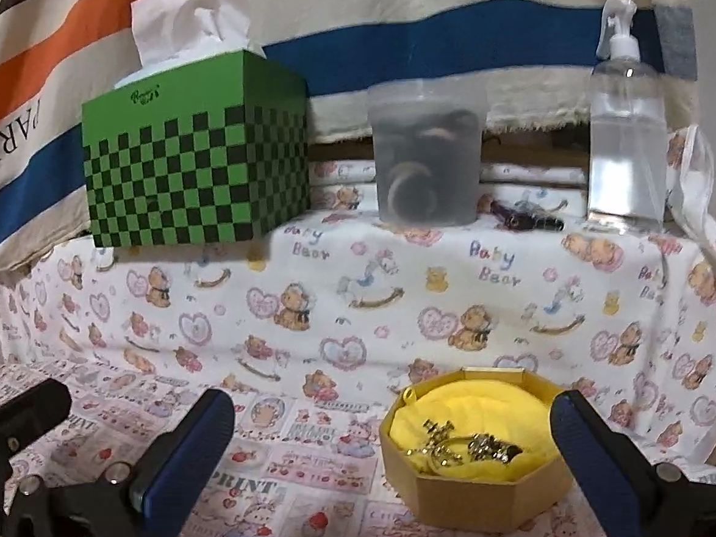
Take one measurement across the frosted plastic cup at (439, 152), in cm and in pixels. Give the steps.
Physical size ≈ 7.8 cm
Edge pixels: (374, 152), (480, 152)
Size in pixels = 480 - 374 = 106 px
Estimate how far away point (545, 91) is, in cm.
26.7
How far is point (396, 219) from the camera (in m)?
0.27
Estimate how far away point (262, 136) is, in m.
0.24
